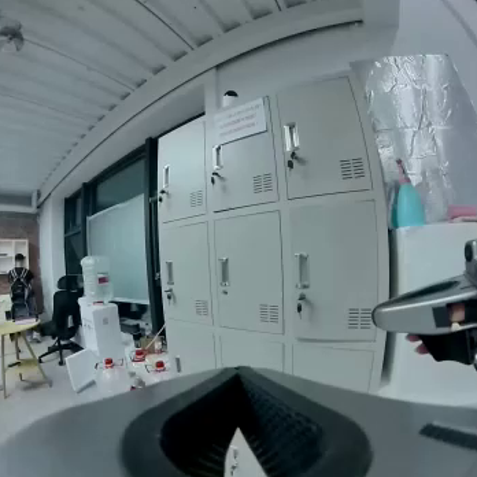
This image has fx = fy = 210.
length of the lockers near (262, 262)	410 millimetres.
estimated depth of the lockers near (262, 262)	698 millimetres.
